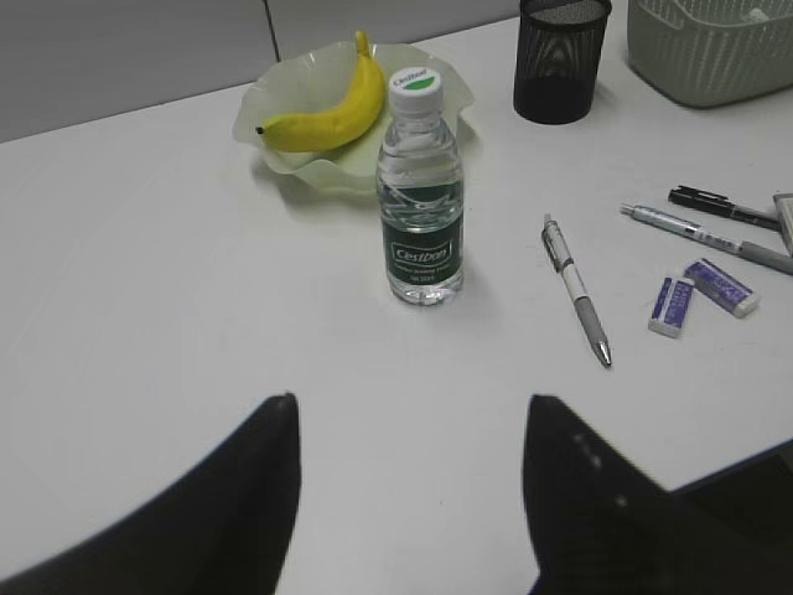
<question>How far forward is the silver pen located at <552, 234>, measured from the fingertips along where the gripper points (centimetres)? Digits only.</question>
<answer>37.0</answer>
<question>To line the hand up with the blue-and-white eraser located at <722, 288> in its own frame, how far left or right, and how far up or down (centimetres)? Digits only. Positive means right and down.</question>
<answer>[22.6, 9.0]</answer>
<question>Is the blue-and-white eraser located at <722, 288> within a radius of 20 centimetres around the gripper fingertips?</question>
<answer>No.</answer>
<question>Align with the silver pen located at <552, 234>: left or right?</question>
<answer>right</answer>
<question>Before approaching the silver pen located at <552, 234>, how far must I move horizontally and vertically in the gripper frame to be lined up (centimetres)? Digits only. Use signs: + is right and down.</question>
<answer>[11.9, 7.1]</answer>
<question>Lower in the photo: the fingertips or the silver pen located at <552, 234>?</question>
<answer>The fingertips.</answer>
